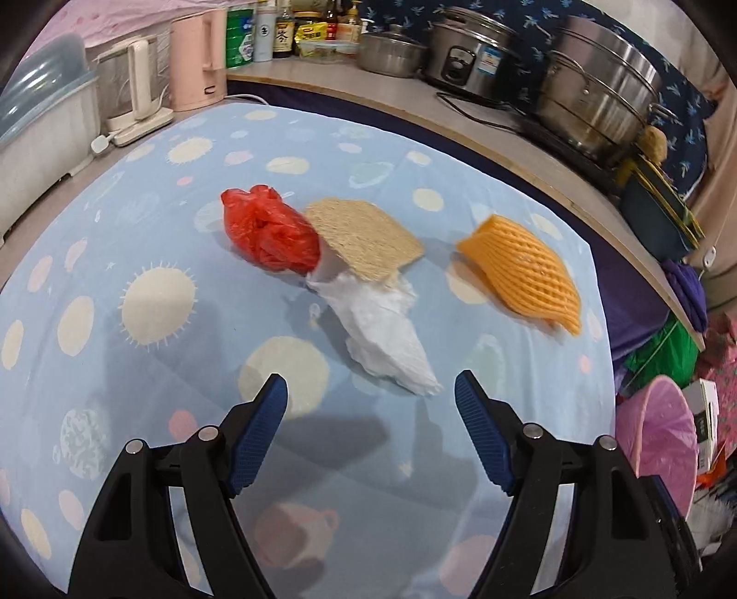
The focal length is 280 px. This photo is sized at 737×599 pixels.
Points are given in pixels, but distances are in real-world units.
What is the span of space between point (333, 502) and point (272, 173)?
28.7 centimetres

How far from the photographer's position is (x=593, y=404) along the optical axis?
0.188 m

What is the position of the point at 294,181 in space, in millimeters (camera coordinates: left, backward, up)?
(74, -259, 117)

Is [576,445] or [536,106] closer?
[576,445]

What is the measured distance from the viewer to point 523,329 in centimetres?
21.2

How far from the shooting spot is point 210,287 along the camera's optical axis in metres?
0.175

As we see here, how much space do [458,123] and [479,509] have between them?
20.41 inches

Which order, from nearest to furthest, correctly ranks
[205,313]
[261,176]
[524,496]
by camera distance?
[524,496] < [205,313] < [261,176]

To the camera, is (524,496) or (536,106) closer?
(524,496)

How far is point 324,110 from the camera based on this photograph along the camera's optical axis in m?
0.443

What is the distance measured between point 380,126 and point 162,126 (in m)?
0.437

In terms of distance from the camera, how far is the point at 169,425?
0.397ft

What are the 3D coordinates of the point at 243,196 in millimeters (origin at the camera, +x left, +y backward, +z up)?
(84, -169, 69)

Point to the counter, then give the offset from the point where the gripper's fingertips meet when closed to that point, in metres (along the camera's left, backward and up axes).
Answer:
(138, 231), offset (0.207, -0.057, 0.096)

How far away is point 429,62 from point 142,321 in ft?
2.627

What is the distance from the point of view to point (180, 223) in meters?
0.202

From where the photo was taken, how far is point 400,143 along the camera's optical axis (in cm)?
34.9

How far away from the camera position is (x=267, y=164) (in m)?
0.269

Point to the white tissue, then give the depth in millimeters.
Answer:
(385, 327), 161 millimeters
